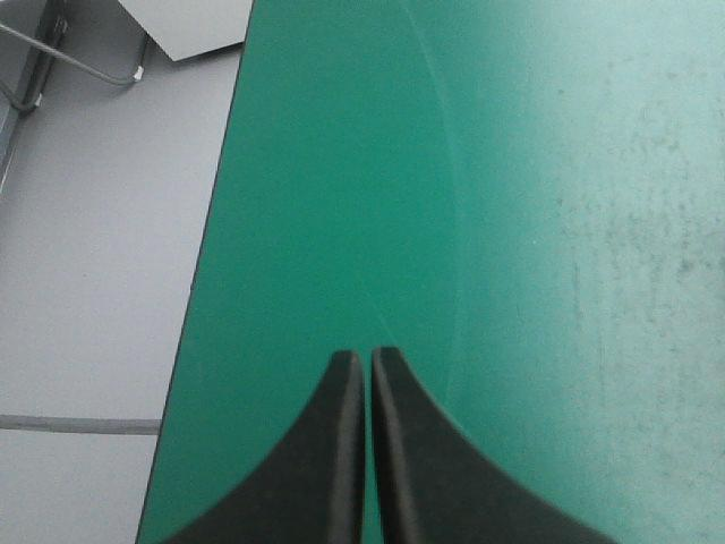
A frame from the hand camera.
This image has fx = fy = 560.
Out of pixel <568, 487> and pixel <64, 223>, closest to the camera is pixel <568, 487>.
From the lens, pixel <180, 367> is about 15.1 inches away.
The range from the camera to pixel <633, 241> is 12.6 inches.
Between pixel <24, 300> and pixel <480, 26>, the object deeper in the scene is pixel <24, 300>.
The distance separating pixel <568, 487> and pixel <480, 26> is roughly 12.3 inches.
Straight-line distance, pixel <633, 241> to pixel <24, 300>: 61.0 inches.
As the crow flies, pixel <64, 223> to pixel <180, 367> is 53.3 inches.
The camera sees pixel <449, 372> at a depth of 12.7 inches.
